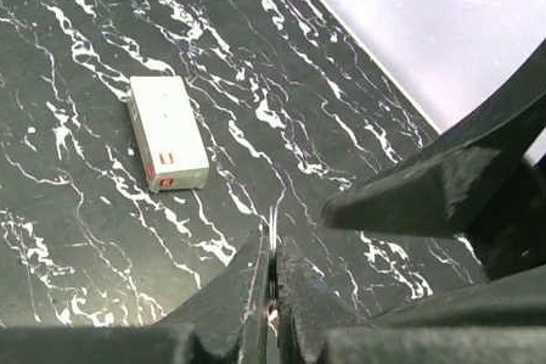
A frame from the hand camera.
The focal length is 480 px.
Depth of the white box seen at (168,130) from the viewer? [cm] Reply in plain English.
In this image, the depth of the white box seen at (168,130) is roughly 45.7 cm.
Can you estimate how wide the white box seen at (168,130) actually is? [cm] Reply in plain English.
The physical width of the white box seen at (168,130) comes out to 5.8 cm.
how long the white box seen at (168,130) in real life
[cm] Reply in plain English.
Based on the photo, the length of the white box seen at (168,130) is estimated at 11.8 cm.
